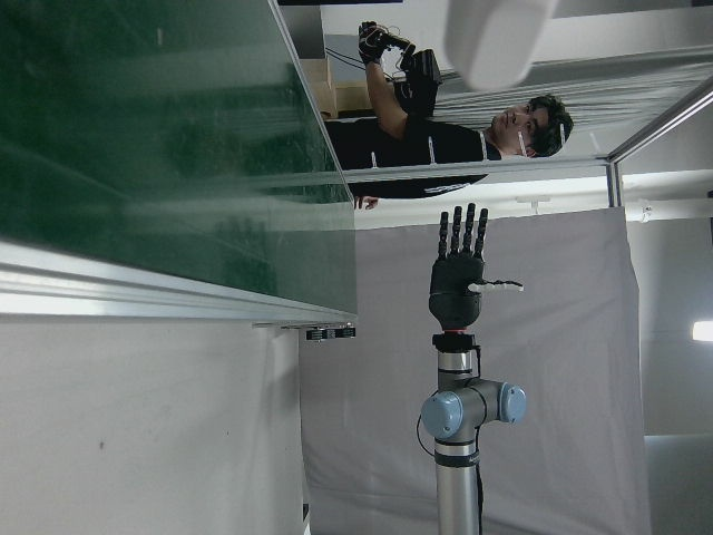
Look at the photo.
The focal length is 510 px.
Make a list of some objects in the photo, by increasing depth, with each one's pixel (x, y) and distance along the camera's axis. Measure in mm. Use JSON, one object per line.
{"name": "aluminum frame", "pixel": [687, 105], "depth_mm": 1029}
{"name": "white curtain", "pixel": [575, 463], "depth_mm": 1376}

